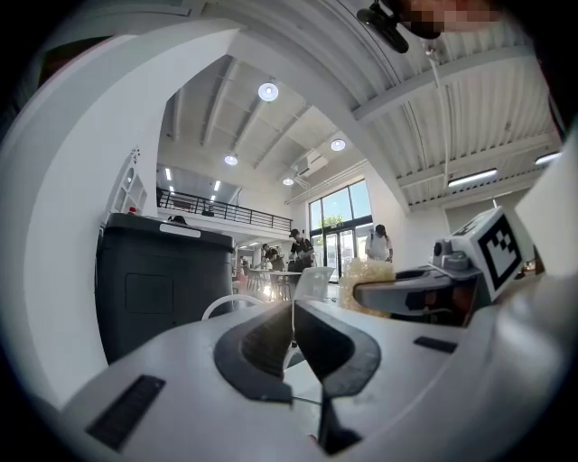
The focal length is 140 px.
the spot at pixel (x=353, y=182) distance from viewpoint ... 5.3 meters
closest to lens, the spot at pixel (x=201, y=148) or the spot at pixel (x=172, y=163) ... the spot at pixel (x=172, y=163)
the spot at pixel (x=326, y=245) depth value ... 6.2 meters
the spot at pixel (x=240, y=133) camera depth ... 4.6 meters
